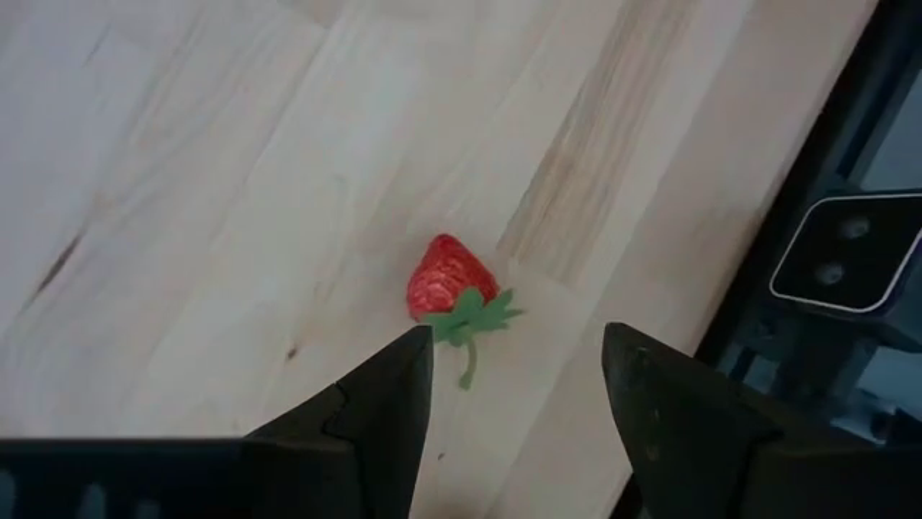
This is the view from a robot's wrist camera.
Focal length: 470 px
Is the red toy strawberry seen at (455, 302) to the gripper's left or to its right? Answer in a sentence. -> In the photo, the red toy strawberry seen at (455, 302) is found to the left of the gripper.
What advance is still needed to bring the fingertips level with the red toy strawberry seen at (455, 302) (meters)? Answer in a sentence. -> The red toy strawberry seen at (455, 302) lies ahead of the gripper tips, along the gripper axis, by 0.03m.
